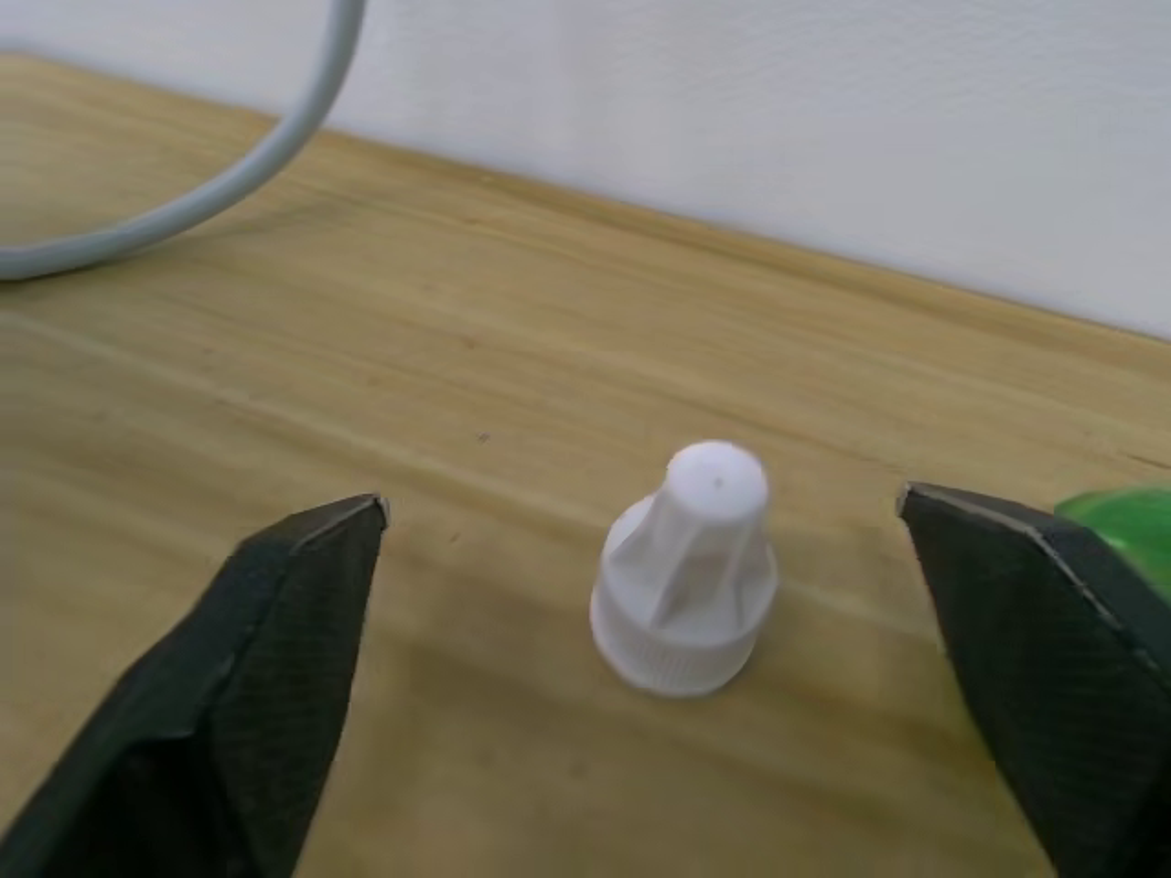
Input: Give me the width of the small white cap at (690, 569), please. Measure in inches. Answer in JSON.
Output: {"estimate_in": 0.9}
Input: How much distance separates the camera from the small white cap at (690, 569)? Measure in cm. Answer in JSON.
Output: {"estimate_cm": 8.9}
